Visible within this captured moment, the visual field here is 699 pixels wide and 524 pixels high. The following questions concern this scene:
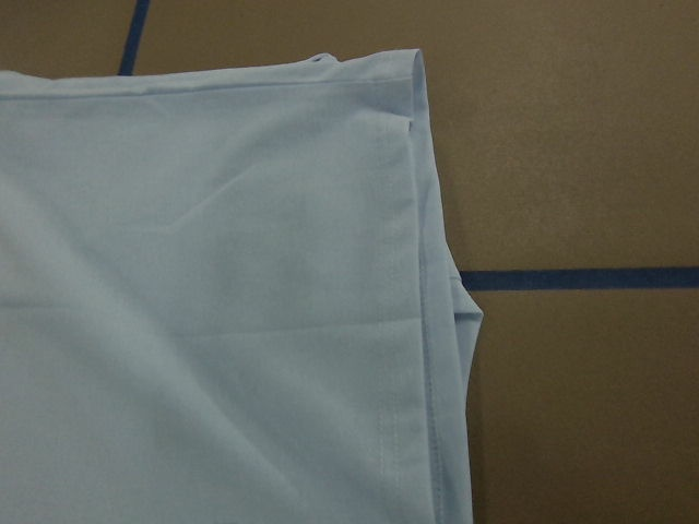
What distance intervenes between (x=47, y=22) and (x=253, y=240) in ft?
0.81

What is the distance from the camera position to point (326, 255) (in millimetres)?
256

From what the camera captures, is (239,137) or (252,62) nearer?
(239,137)

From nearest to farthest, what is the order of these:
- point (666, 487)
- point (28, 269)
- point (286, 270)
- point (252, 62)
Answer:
point (666, 487) → point (286, 270) → point (28, 269) → point (252, 62)

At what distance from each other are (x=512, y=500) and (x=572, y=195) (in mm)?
144

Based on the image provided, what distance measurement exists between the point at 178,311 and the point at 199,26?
0.649 feet

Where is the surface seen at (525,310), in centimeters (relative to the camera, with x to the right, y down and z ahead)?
(8.0, 2.3, 23.1)

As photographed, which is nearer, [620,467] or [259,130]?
[620,467]

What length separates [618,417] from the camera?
20.9 centimetres

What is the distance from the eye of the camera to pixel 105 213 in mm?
286

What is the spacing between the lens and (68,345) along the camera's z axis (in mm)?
257

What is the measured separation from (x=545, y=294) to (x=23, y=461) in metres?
0.26

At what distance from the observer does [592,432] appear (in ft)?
0.68

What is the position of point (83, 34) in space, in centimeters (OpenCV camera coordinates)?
(-18.5, -15.7, 34.8)

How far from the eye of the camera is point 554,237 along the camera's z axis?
0.797ft

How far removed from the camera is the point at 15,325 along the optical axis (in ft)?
0.87

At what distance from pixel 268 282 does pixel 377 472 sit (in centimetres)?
10.3

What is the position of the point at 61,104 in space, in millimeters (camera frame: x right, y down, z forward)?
(-186, -100, 323)

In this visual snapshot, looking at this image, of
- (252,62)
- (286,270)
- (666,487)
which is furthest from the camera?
(252,62)

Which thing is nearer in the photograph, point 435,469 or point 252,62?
point 435,469

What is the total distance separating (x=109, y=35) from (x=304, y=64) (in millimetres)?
148

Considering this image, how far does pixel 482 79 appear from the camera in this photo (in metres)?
0.28

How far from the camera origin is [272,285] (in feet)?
0.83
